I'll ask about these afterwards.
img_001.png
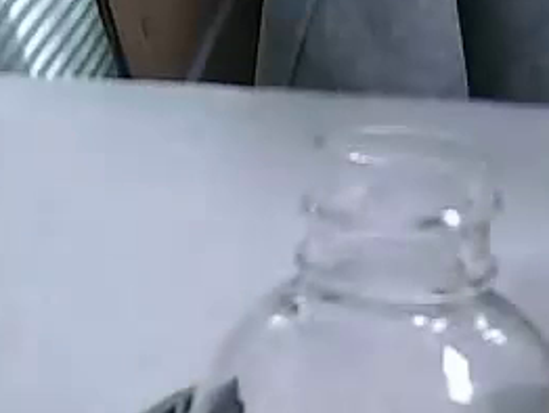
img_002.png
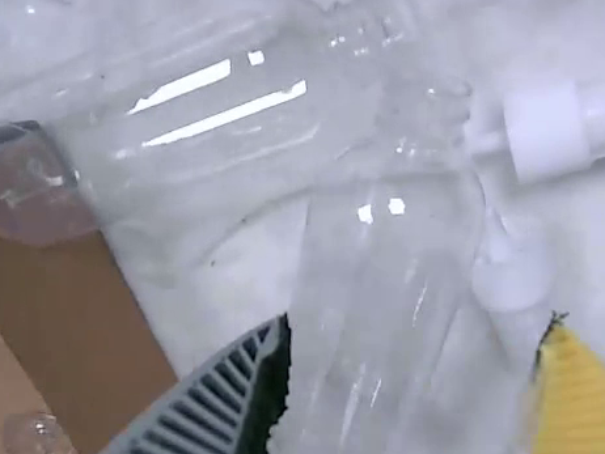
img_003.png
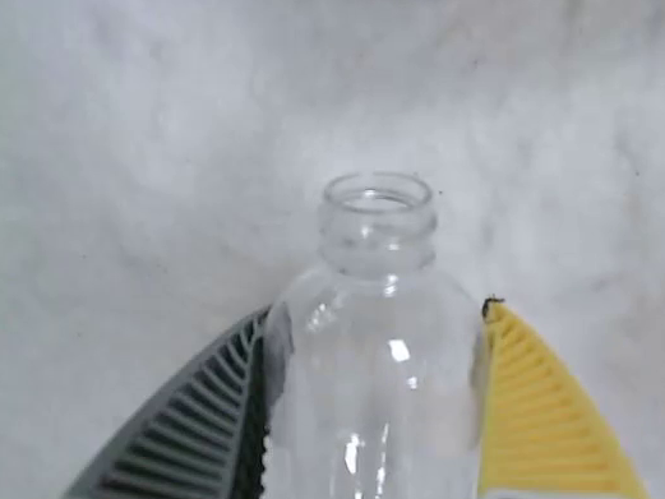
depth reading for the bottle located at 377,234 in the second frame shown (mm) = 180
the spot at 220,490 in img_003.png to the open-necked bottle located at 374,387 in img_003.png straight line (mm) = 50
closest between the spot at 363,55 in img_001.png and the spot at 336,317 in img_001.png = spot at 336,317 in img_001.png
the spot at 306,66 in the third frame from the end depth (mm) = 501
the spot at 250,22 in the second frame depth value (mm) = 169
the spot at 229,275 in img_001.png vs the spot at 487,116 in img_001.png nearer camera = spot at 229,275 in img_001.png
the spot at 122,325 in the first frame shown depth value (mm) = 381
